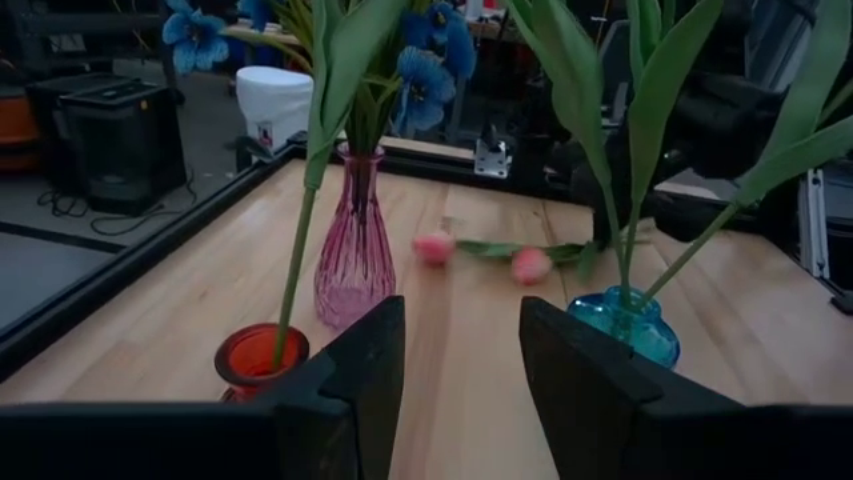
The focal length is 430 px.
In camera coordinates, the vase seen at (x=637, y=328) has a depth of 10 inches.
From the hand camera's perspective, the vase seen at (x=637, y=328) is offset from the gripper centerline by 3 inches down.
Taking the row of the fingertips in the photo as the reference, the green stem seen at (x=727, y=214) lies above it.
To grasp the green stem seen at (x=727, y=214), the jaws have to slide right.
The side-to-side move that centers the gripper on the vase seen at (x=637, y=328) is 5 inches to the right.
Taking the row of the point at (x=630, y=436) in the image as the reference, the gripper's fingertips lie above it.
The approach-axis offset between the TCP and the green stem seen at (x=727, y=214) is 6 inches.
